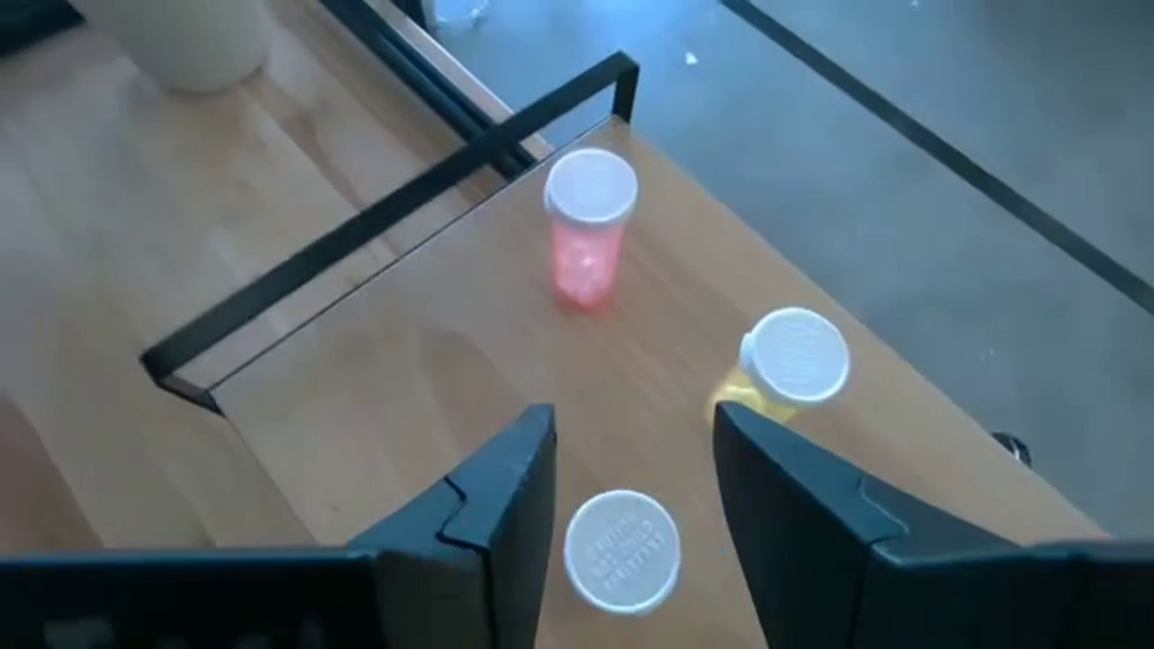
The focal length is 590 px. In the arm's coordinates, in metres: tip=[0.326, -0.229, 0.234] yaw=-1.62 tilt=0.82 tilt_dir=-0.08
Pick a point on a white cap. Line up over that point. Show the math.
White cap: at (622, 543)
Where the gripper would land: (610, 510)
Gap right in the picture ≈ -0.002 m
Gap up in the picture ≈ -0.018 m
Picture right, in the arm's axes = (cos(yaw), sin(yaw)) = (cos(-1.62), sin(-1.62)) = (-0.049, -0.999)
Picture up, in the arm's axes = (-sin(yaw), cos(yaw)) = (0.999, -0.049)
Move = gap right · picture right + gap up · picture up = -0.002 · (-0.049, -0.999) + (-0.018) · (0.999, -0.049) = (-0.018, 0.003) m
Goal = tip + move = (0.326, -0.229) + (-0.018, 0.003) = (0.308, -0.226) m
Length of the move = √((-0.018)² + 0.003²) = 0.018 m
Lined up to begin with (within 0.02 m)? 0.018 < 0.02, so yes
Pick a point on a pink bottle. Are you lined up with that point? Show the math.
Pink bottle: at (590, 186)
Where the gripper would land: (610, 510)
Gap right in the picture ≈ -0.010 m
Gap up in the picture ≈ 0.081 m
Picture right, in the arm's axes = (cos(yaw), sin(yaw)) = (cos(-1.62), sin(-1.62)) = (-0.049, -0.999)
Picture up, in the arm's axes = (-sin(yaw), cos(yaw)) = (0.999, -0.049)
Move = gap right · picture right + gap up · picture up = -0.010 · (-0.049, -0.999) + 0.081 · (0.999, -0.049) = (0.081, 0.006) m
Goal = tip + move = (0.326, -0.229) + (0.081, 0.006) = (0.407, -0.223) m
Length of the move = √(0.081² + 0.006²) = 0.081 m
Lined up (within 0.02 m)? 0.081 ≥ 0.02, so no
